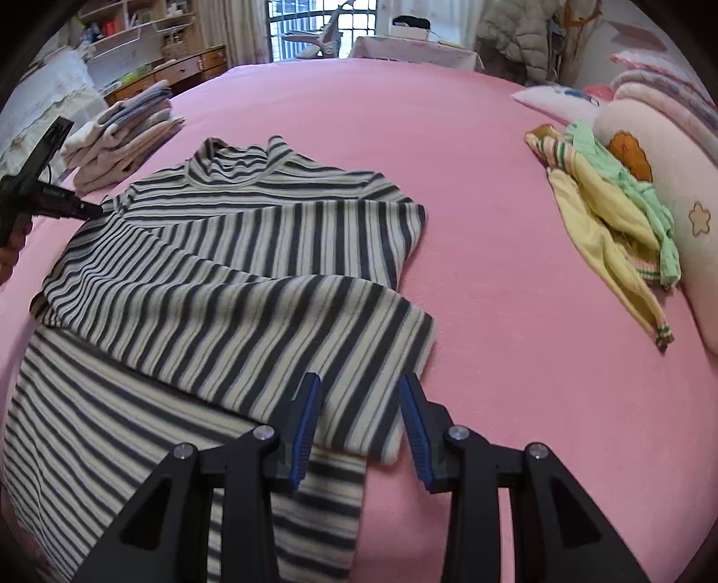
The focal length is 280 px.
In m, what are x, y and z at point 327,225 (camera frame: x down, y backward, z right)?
(-0.071, -0.227, -0.029)

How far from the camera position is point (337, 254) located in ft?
0.678

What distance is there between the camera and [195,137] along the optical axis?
37.0 centimetres

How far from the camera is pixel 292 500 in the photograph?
117mm

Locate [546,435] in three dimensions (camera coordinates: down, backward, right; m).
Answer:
(0.089, -0.143, 0.130)

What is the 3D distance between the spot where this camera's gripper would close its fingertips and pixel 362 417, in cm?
2.2

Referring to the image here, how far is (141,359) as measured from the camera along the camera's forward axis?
152 millimetres

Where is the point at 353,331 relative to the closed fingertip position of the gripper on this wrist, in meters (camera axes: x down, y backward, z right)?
(-0.023, -0.032, -0.005)

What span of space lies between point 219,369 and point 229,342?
1.9cm

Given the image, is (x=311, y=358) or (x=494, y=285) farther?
(x=494, y=285)

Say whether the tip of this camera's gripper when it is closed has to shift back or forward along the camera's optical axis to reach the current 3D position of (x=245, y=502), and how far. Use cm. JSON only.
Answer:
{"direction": "back", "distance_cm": 8.3}

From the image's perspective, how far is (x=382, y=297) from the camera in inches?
6.54

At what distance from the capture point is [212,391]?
146 mm

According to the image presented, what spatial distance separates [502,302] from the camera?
0.667ft

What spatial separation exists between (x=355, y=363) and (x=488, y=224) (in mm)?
207

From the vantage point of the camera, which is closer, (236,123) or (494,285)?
(494,285)

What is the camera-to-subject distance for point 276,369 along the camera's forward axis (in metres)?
0.153

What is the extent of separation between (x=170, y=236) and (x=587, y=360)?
1.339 ft

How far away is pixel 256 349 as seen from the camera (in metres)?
0.159

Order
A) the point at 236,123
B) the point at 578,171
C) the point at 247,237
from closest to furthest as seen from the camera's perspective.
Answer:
1. the point at 247,237
2. the point at 578,171
3. the point at 236,123

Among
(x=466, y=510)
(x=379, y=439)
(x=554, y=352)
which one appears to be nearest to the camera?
(x=466, y=510)

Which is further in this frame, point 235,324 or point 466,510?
point 235,324

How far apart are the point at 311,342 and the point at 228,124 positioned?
0.486 metres

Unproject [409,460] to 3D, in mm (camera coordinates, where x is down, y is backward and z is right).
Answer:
(88, -139, 29)

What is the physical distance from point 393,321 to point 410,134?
342mm

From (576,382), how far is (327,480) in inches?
7.83

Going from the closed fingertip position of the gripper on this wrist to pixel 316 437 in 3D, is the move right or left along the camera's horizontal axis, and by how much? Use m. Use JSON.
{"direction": "left", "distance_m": 0.025}
